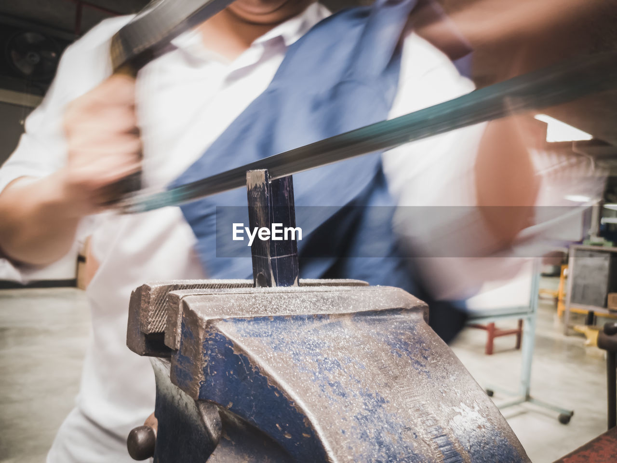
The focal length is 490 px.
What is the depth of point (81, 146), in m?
1.908
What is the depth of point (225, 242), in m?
1.589
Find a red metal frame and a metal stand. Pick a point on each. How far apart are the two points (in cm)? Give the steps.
Red metal frame: at (498, 333), depth ≈ 412.8 cm
Metal stand: at (526, 353), depth ≈ 321.8 cm
Offset in the image plane ≈ 17.7 cm
Depth offset = 412.8 − 321.8 = 91.0 cm
Total distance = √(offset in the image plane² + depth offset²) = √(17.7² + 91.0²) = 92.7 cm
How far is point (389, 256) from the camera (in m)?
1.538
